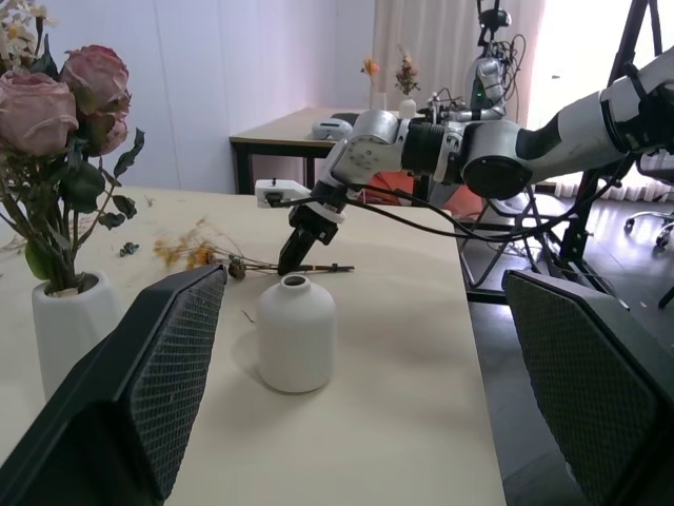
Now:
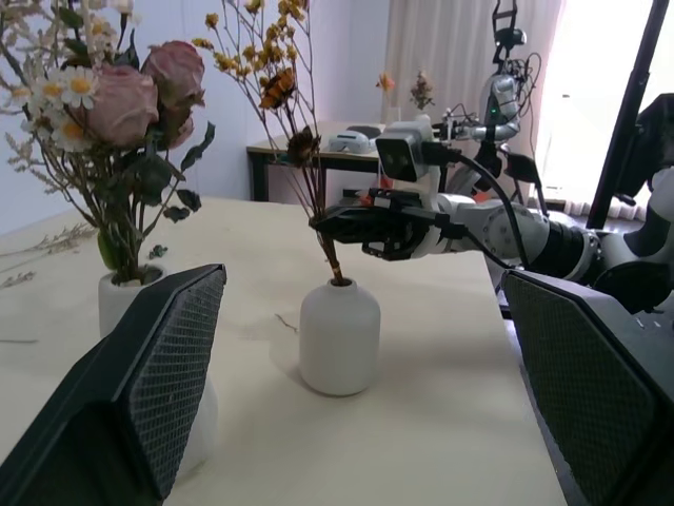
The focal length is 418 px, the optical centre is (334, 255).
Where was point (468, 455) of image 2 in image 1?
[418, 452]
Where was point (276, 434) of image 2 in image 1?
[229, 435]
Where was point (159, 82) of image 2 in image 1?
[76, 89]
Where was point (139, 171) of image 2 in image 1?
[59, 182]
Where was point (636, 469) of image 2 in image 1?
on the gripper
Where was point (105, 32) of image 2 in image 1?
[21, 36]
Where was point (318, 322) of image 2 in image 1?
[269, 322]
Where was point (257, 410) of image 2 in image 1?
[213, 411]
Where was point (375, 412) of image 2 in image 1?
[330, 410]
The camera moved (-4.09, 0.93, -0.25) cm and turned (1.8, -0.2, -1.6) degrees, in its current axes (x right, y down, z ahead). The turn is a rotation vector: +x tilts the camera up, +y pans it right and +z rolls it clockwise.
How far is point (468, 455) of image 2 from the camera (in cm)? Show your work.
Match in image 1: (418, 452)
Lens distortion: small
Without the rotation = (418, 452) rotated by (-1.8, 0.2, 1.6) degrees = (415, 471)
Disparity in x = 415 - 468 = -53 px
Pixels from centre = 415 - 334 = 81 px
Depth = (focal length · move right - pixels from centre · move ahead) / disparity = (418 · (-4.09) - 81 · (-0.25)) / (-53) = (-1709.62 - (-20.25)) / (-53) = -1689.37 / (-53) = 31.9 cm
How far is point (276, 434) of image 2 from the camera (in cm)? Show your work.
Match in image 1: (229, 435)
Lens distortion: small
Without the rotation = (229, 435) rotated by (-1.8, 0.2, 1.6) degrees = (224, 448)
Disparity in x = 224 - 276 = -52 px
Pixels from centre = 224 - 334 = -110 px
Depth = (focal length · move right - pixels from centre · move ahead) / disparity = (418 · (-4.09) - (-110) · (-0.25)) / (-52) = (-1709.62 - 27.5) / (-52) = -1737.12 / (-52) = 33.4 cm
